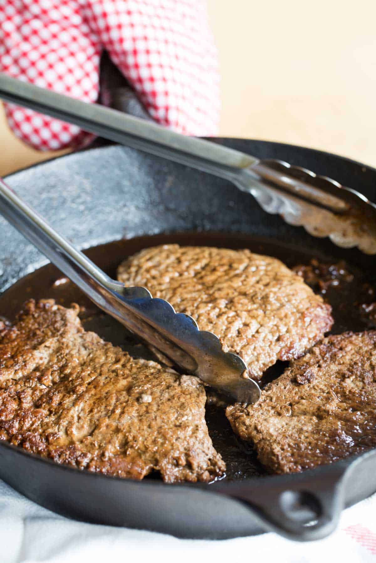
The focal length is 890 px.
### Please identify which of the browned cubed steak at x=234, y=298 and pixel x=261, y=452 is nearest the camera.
pixel x=261, y=452

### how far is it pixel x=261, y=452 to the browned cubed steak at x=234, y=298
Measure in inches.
5.0 inches

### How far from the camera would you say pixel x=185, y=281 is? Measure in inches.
23.6 inches

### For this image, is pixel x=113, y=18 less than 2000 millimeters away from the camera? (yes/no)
yes

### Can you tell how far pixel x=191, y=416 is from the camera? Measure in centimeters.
49.1 centimeters

